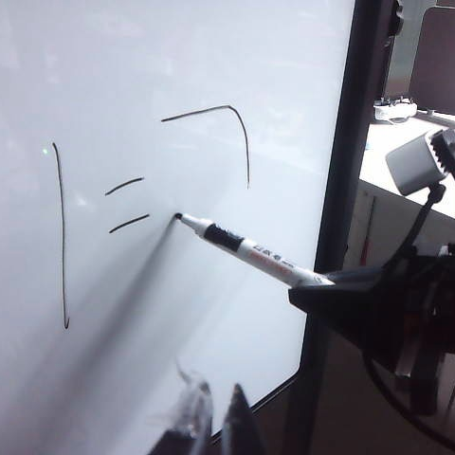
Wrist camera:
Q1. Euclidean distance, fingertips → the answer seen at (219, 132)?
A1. roughly 25.4 cm

